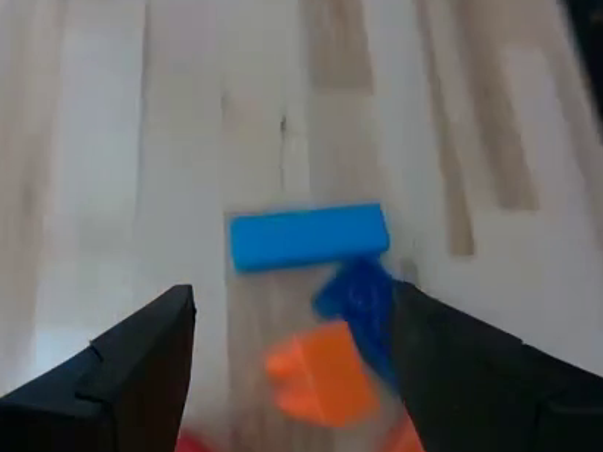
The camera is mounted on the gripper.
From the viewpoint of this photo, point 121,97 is 10 in away.
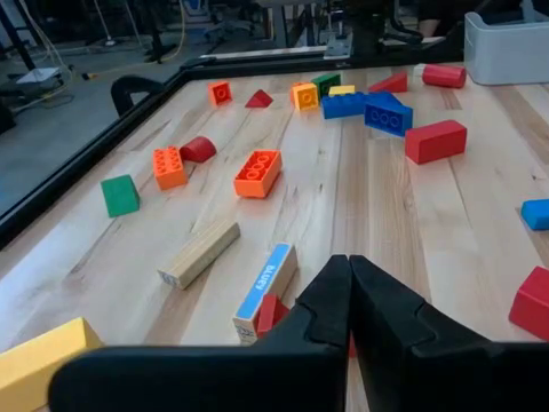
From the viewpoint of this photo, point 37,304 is 13 in away.
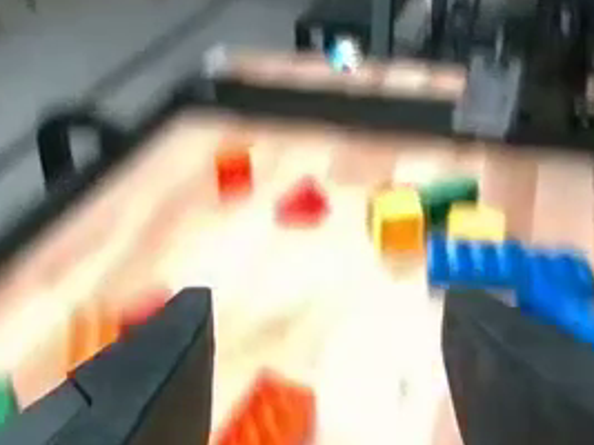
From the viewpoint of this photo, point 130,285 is 20 in away.
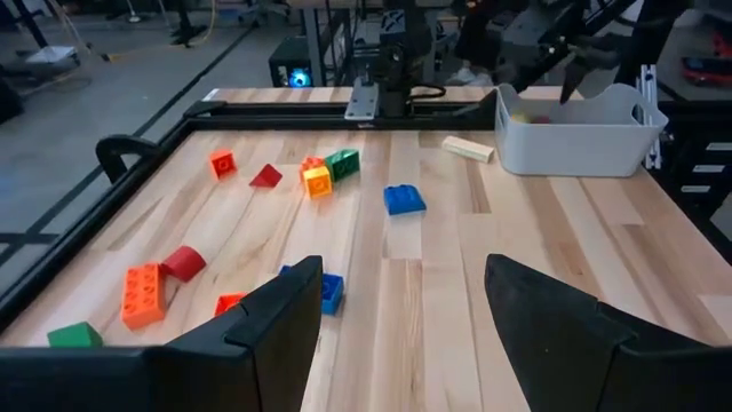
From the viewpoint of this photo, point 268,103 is 27 in away.
